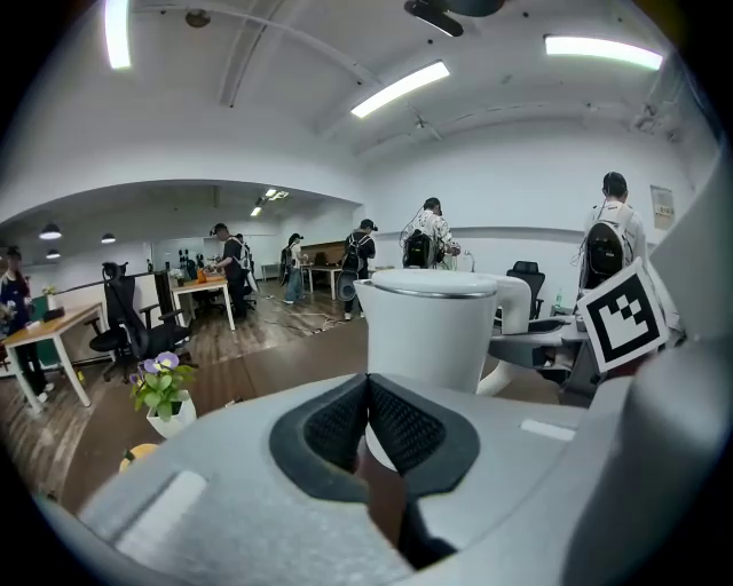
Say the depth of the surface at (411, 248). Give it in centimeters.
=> 171.7 centimeters
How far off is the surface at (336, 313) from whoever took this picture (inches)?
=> 125.0 inches
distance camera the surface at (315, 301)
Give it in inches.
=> 155.0 inches
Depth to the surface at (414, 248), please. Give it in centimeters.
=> 169.4 centimeters
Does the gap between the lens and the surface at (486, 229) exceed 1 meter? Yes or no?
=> Yes
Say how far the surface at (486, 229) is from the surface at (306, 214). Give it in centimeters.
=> 531.3 centimeters
